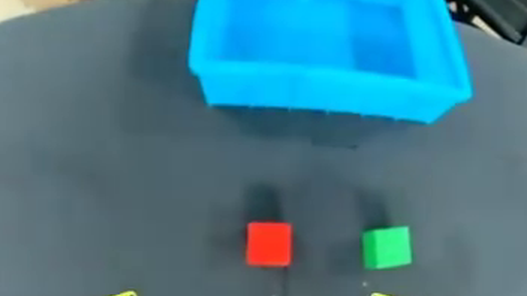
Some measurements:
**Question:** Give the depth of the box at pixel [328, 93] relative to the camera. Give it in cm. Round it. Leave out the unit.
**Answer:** 24

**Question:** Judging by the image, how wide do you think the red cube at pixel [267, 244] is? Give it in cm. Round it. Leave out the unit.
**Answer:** 3

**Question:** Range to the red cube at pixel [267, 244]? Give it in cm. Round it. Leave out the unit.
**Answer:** 23

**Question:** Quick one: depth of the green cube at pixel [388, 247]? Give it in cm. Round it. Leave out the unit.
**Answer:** 23

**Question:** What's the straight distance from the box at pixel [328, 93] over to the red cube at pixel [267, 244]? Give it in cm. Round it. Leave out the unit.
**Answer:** 13

